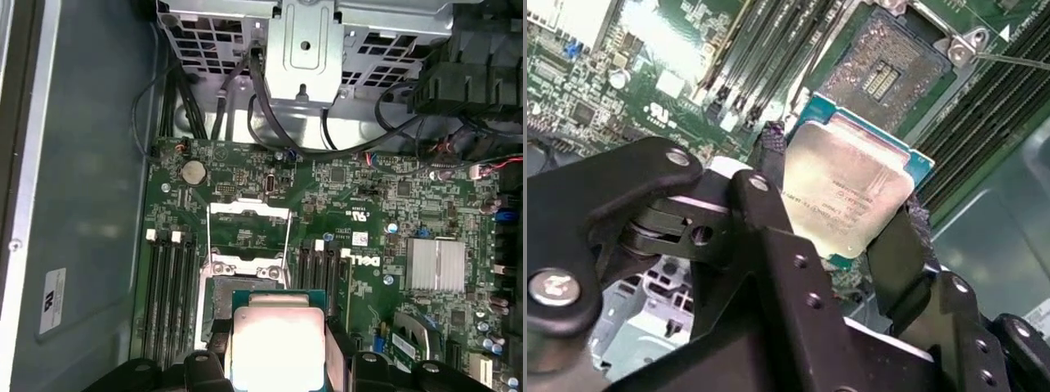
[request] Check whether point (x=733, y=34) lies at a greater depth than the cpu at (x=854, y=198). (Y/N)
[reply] Y
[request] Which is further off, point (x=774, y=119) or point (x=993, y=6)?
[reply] Point (x=774, y=119) lies farther out.
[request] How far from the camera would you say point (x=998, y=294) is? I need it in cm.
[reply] 21.8 cm.
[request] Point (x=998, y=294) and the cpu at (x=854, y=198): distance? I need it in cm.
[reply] Best guess: 11.9 cm.
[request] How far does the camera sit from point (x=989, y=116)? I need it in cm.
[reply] 25.3 cm from the camera.
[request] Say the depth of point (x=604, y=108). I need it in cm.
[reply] Estimated at 27.0 cm.
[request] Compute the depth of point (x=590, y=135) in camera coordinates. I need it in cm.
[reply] About 27.9 cm.
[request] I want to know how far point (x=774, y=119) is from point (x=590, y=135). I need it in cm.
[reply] That's roughly 11.4 cm.
